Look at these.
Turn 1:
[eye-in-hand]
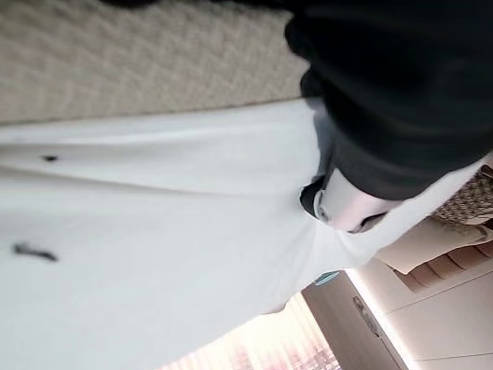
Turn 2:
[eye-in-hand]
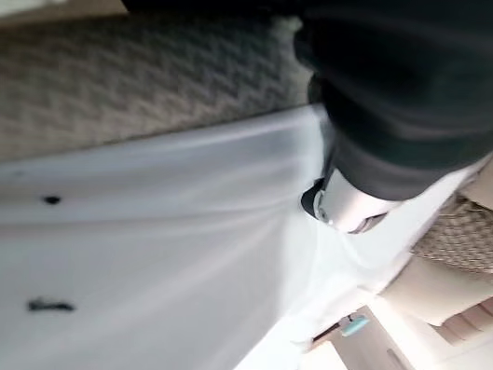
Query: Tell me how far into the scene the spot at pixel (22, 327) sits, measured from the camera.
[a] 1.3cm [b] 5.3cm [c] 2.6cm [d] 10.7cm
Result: [d] 10.7cm
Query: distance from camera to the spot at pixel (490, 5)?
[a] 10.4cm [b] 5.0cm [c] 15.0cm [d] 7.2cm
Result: [d] 7.2cm
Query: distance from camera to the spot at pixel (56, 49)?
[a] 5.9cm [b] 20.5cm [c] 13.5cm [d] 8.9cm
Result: [c] 13.5cm
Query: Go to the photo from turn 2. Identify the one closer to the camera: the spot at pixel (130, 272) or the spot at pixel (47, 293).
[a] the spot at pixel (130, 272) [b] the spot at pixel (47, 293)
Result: [b] the spot at pixel (47, 293)
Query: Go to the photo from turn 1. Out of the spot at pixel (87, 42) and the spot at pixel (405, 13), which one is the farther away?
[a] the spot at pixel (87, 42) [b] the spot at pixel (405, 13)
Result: [a] the spot at pixel (87, 42)
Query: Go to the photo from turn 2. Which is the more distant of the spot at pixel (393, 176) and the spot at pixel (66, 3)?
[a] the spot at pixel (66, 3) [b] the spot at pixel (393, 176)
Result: [a] the spot at pixel (66, 3)
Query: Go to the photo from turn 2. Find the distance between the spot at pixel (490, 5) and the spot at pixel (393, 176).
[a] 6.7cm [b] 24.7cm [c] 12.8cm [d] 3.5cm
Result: [a] 6.7cm
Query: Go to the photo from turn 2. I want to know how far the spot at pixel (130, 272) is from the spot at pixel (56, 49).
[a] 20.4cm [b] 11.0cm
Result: [b] 11.0cm
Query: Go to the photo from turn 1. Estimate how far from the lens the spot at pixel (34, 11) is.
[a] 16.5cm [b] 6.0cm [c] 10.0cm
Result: [c] 10.0cm
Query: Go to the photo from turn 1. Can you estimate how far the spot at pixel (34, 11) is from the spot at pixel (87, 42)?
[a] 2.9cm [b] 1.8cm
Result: [b] 1.8cm
